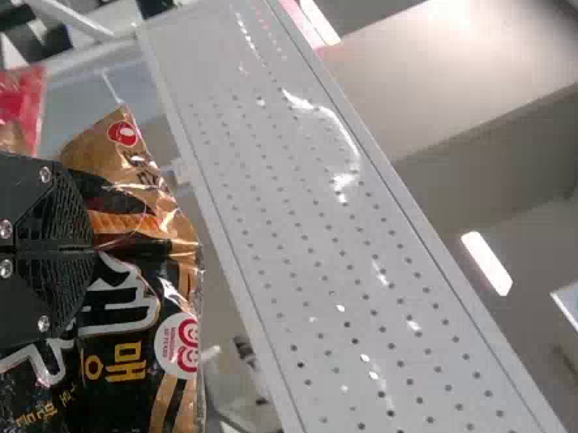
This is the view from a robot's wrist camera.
1. Estimate the camera's range to pixel (252, 80).
A) 2.0 feet B) 1.1 feet
A) 2.0 feet
2. Pixel (252, 80) is how far from pixel (218, 7)?
A) 1.0 feet B) 3.9 feet C) 0.5 feet D) 2.0 feet
C) 0.5 feet
3. i need the depth for pixel (574, 47)
A) 6.0 feet B) 3.7 feet C) 2.3 feet D) 1.5 feet
A) 6.0 feet
4. Next, the distance between pixel (285, 175) and pixel (495, 0).
A) 14.9 feet B) 6.1 feet C) 9.5 feet
B) 6.1 feet
5. What's the camera depth reading for pixel (359, 84)?
A) 3.9 feet B) 10.4 feet C) 6.3 feet
C) 6.3 feet
